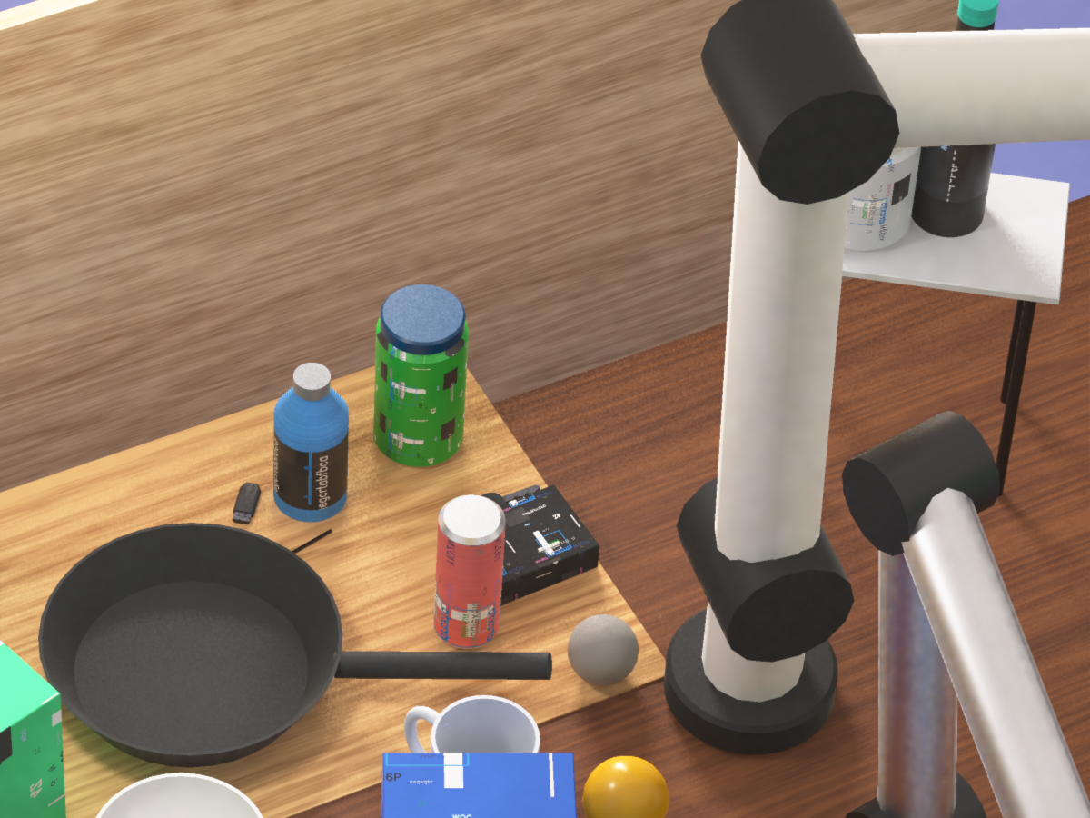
The surface at (x=767, y=586) sits 3.5 m from the camera.
The distance from the camera to the pan @ (x=214, y=644) is 3.7 m.
The surface at (x=1030, y=253) and the pan @ (x=214, y=644) sit about 0.7 m from each other.
The surface at (x=775, y=652) lies at roughly 3.6 m from the camera.
The camera sees the bottle @ (x=311, y=447) at a depth of 3.8 m.
The picture puts the box @ (x=543, y=543) at a depth of 3.8 m.
In this image, the depth of the surface at (x=1030, y=253) is roughly 3.7 m.
The plug @ (x=246, y=503) lies at a distance from the surface at (x=273, y=334) of about 0.4 m.
